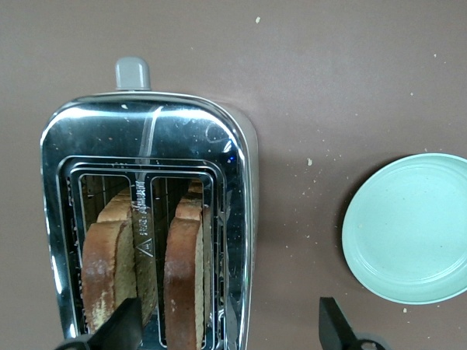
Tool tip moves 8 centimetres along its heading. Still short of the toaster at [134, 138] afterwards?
No
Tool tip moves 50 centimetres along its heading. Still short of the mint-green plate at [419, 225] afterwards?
No
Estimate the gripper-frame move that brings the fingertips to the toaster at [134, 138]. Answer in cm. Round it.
Left 7 centimetres, up 9 centimetres, forward 4 centimetres
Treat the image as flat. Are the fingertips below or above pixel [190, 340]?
Above
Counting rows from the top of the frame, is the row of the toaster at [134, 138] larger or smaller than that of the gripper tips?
Smaller
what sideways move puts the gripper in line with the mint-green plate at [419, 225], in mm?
Right 228 millimetres
